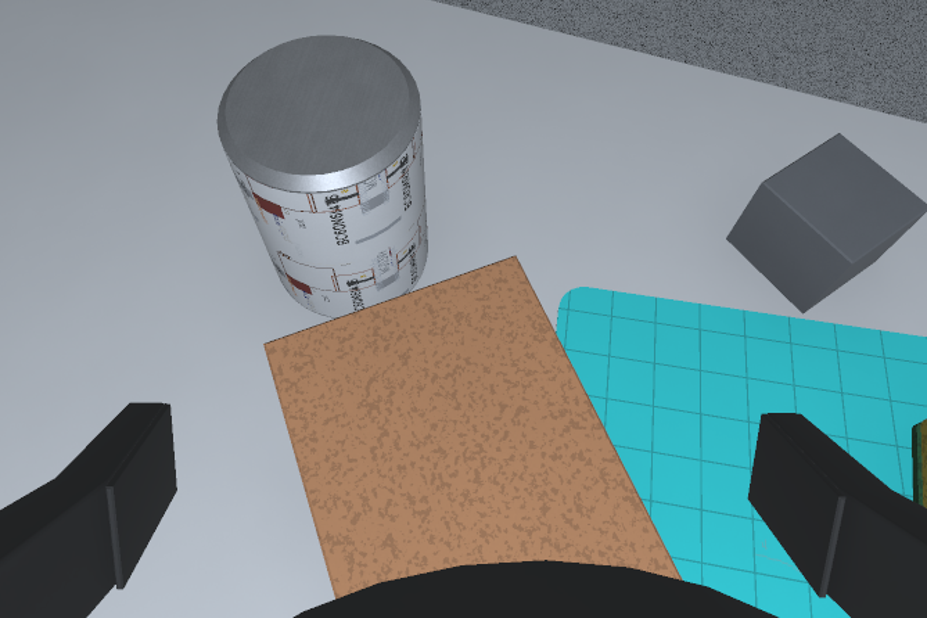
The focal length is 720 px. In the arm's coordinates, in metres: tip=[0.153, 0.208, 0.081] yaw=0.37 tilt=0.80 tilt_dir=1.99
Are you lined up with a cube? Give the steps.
Cube: at (823, 221)
Where the gripper would land if lowered straight down: (460, 521)
Gap right in the picture ≈ 0.153 m
Gap up in the picture ≈ 0.128 m
Picture right, in the arm's axes = (cos(yaw), sin(yaw)) = (cos(0.37), sin(0.37)) = (0.932, 0.362)
Picture up, in the arm's axes = (-sin(yaw), cos(yaw)) = (-0.362, 0.932)
Move = gap right × picture right + gap up × picture up = 0.153 × (0.932, 0.362) + 0.128 × (-0.362, 0.932) = (0.096, 0.175) m
Target = tip + move = (0.153, 0.208) + (0.096, 0.175) = (0.249, 0.383) m
Distance to move = √(0.096² + 0.175²) = 0.200 m
Lined up (within 0.02 m)? 0.200 ≥ 0.02, so no
